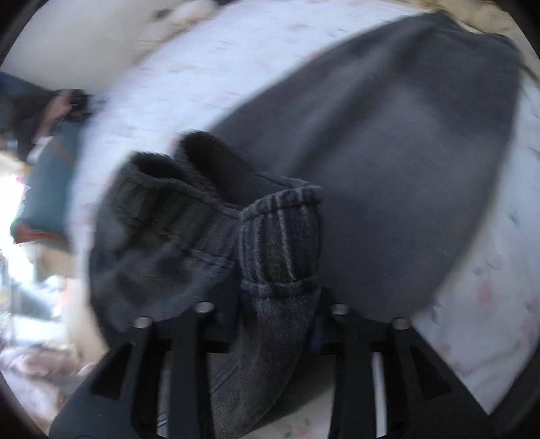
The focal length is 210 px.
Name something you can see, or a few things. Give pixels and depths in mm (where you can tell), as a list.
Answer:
- ribbed waistband (281, 243): 80 mm
- pants (387, 162)

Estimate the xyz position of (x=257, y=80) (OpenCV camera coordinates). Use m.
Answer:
(-0.022, -0.209, 0.270)

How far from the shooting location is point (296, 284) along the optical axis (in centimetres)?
8.0

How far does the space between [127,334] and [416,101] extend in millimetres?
298

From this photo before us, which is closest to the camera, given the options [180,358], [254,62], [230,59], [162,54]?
[180,358]

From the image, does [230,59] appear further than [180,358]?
Yes

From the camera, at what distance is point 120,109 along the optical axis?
1.754 ft

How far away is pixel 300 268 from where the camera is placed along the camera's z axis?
0.264 feet

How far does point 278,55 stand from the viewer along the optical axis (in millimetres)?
275

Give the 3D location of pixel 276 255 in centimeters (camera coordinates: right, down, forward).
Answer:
(0.2, 1.5, 8.0)

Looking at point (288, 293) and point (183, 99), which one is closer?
point (288, 293)

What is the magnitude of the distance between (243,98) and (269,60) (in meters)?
0.097

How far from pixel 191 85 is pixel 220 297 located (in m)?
0.429

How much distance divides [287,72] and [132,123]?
41.8 centimetres

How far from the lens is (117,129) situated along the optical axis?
1.481 feet

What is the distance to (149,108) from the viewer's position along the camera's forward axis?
396 millimetres

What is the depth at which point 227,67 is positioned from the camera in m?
0.320

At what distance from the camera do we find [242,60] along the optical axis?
0.310 meters
